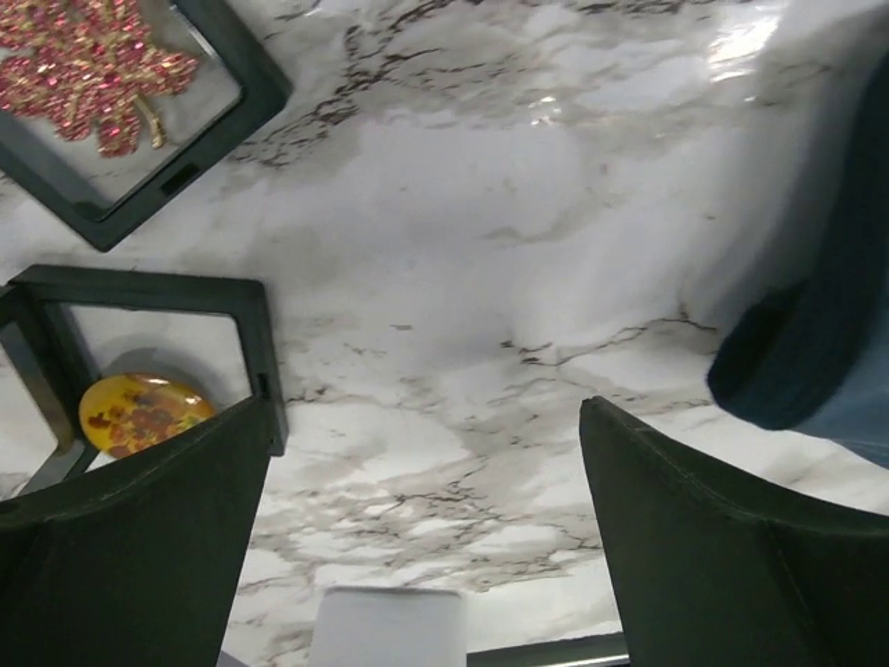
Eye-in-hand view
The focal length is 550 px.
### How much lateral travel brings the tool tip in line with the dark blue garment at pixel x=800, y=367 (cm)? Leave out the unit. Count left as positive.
-9.1

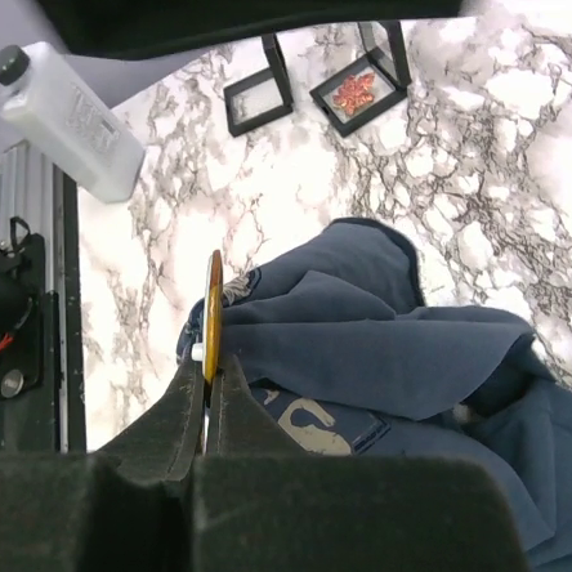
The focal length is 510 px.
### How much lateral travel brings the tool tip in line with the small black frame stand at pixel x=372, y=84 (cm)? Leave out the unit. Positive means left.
-14.0

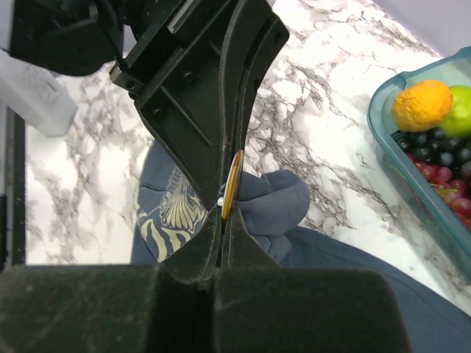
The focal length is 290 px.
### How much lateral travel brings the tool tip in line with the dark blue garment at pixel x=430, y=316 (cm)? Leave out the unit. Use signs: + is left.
-20.6

